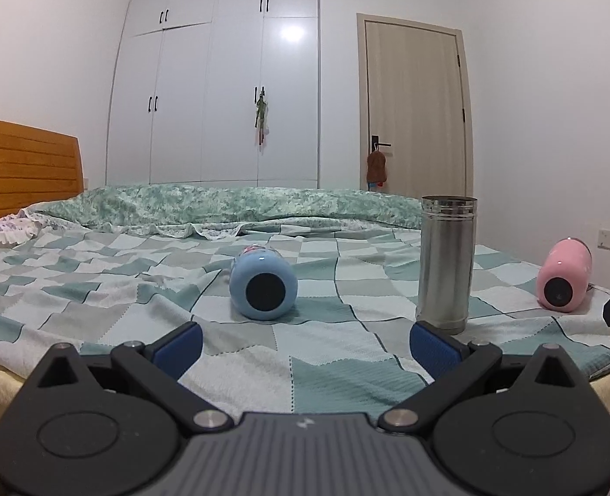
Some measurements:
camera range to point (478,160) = 88.3 in.
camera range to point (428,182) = 91.1 in.
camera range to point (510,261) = 23.4 in.
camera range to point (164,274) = 22.3 in.
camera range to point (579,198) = 47.9 in.
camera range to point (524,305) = 14.8 in.
